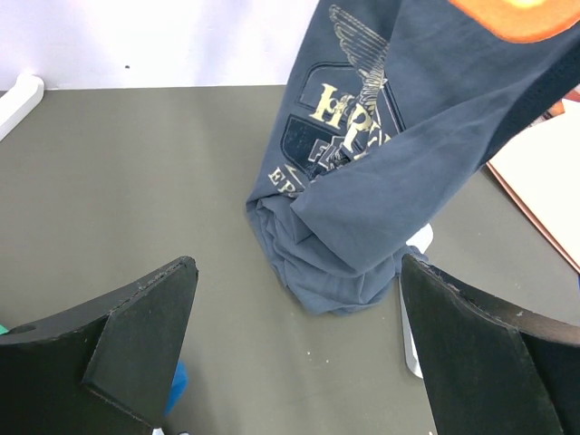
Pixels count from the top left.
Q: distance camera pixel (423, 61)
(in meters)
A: approx. 0.262 meters
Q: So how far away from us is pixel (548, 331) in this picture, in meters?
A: approx. 0.070 meters
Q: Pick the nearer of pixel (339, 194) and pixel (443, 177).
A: pixel (443, 177)
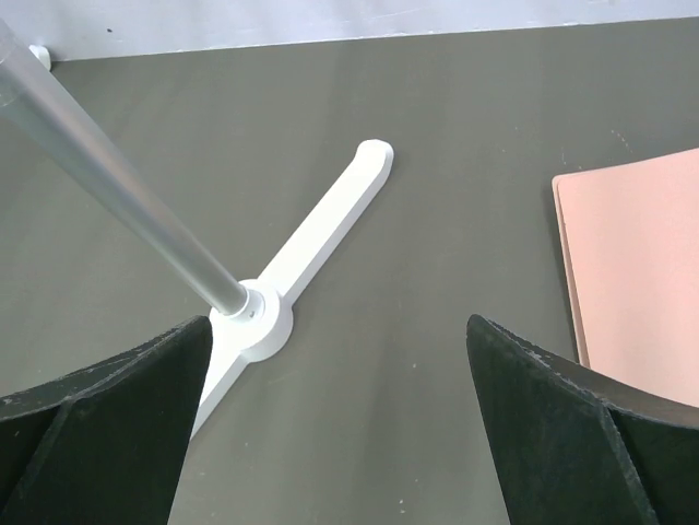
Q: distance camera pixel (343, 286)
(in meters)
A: approx. 0.335 meters
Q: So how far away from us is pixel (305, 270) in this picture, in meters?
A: approx. 0.331 meters
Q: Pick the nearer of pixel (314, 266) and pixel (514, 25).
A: pixel (314, 266)
